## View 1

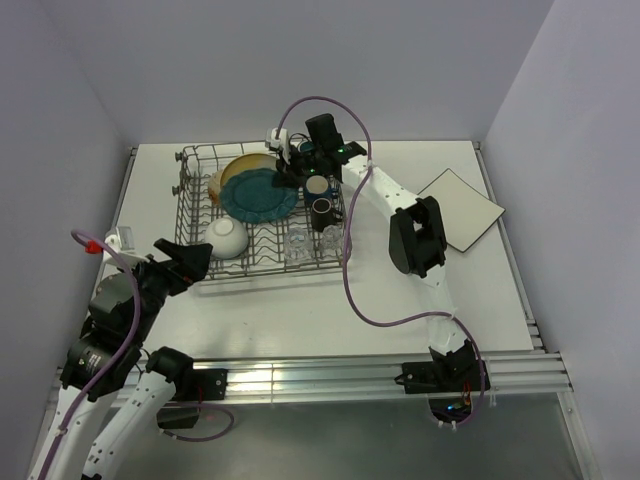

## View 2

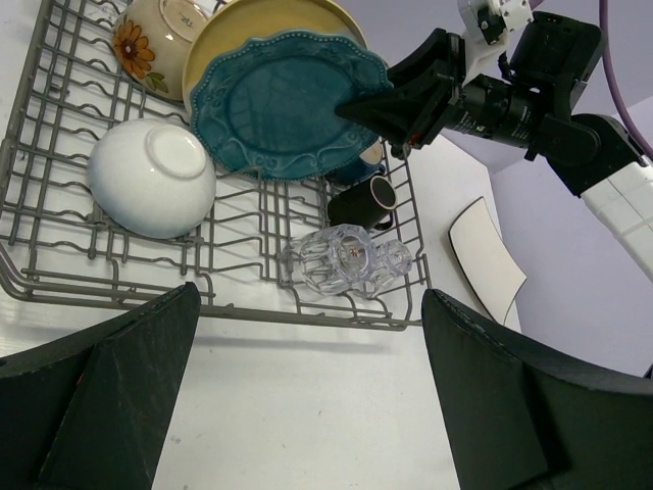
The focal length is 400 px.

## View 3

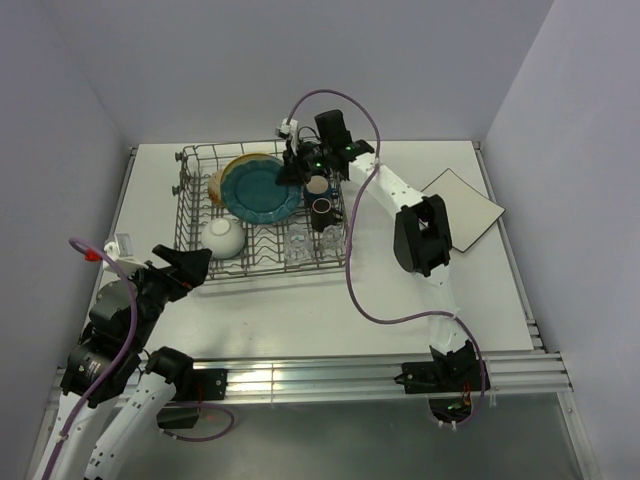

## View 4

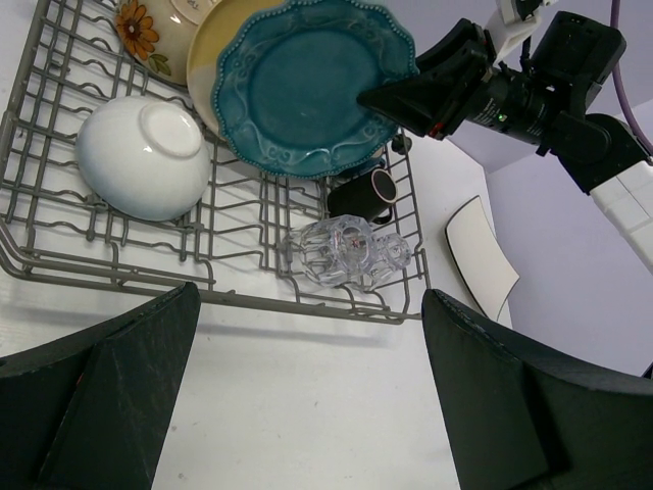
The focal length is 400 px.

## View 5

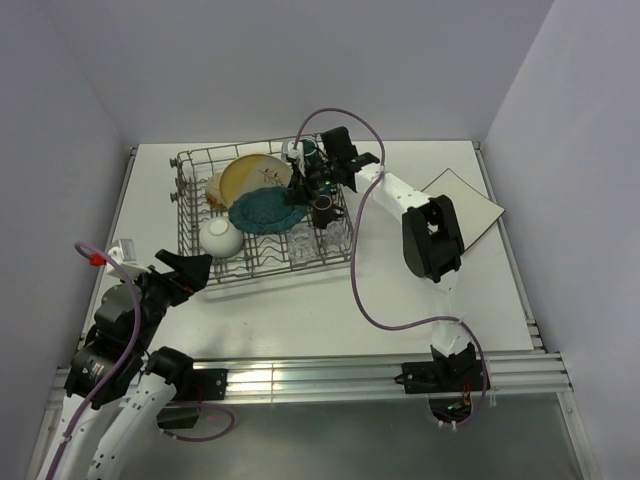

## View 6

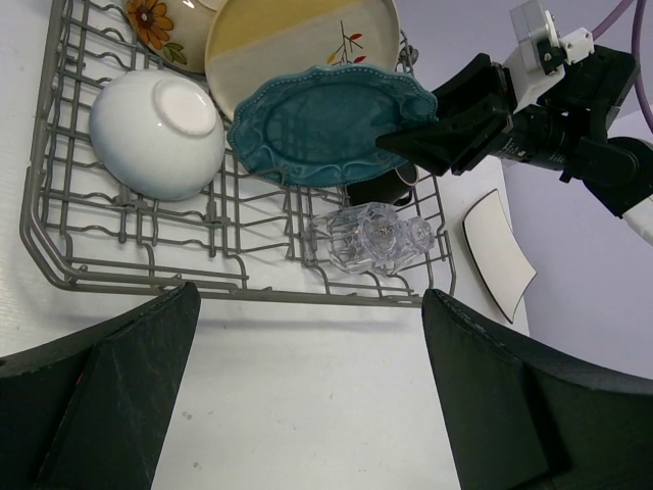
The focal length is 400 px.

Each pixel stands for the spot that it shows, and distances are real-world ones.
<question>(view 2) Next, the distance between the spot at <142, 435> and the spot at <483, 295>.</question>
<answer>Estimated: 745 mm.</answer>
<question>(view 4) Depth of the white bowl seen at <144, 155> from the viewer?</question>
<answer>Depth: 330 mm.</answer>
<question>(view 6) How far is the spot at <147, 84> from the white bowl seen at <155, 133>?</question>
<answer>I'd say 43 mm.</answer>
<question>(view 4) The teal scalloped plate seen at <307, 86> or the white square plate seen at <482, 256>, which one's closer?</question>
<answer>Looks like the teal scalloped plate.</answer>
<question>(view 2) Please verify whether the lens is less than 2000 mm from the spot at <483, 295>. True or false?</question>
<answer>true</answer>
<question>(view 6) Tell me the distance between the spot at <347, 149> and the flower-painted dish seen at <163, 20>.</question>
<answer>roughly 222 mm</answer>
